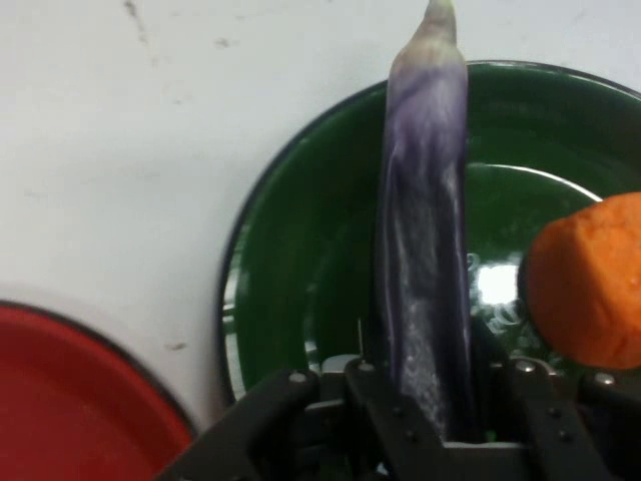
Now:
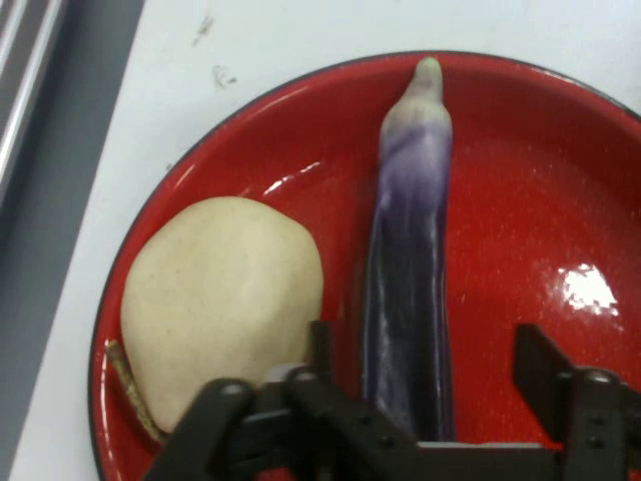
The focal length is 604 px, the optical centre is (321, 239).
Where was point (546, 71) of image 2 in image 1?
[69, 325]
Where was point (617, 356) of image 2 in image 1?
out of view
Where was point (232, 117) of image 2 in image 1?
out of view
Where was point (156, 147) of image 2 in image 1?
out of view
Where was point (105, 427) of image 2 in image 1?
out of view
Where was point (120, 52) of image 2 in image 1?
out of view
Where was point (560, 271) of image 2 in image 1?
out of view
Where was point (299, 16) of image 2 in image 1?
out of view
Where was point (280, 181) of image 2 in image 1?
out of view
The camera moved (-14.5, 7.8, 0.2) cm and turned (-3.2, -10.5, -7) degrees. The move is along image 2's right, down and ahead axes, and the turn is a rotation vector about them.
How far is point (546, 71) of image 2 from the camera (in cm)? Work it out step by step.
Match in image 1: (69, 325)
Lens distortion: small
Without the rotation = (69, 325) rotated by (3.2, 10.5, 7) degrees = (186, 264)
Parallax in x = 186 − 546 = -360 px
Pixels from centre = 186 − 321 = -135 px
Depth = (focal length × move right − pixels from centre × move ahead) / parallax = (604 × (-14.5) − (-135) × 0.2) / (-360) = (-8758 − (-27)) / (-360) = -8731 / (-360) = 24.3 cm
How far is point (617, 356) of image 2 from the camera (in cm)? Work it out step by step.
Match in image 1: out of view, so can't triangulate
Depth by eye ≈ 23.0 cm
